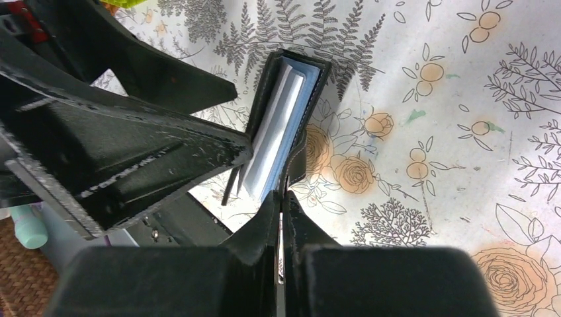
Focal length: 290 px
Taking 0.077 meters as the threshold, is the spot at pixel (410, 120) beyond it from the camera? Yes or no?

yes

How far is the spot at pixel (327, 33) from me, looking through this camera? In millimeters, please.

207 millimeters

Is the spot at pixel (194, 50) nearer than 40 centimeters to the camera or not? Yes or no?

yes

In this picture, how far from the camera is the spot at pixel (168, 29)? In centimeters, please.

30.8 centimeters

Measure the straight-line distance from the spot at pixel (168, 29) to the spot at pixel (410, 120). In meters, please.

0.268 meters

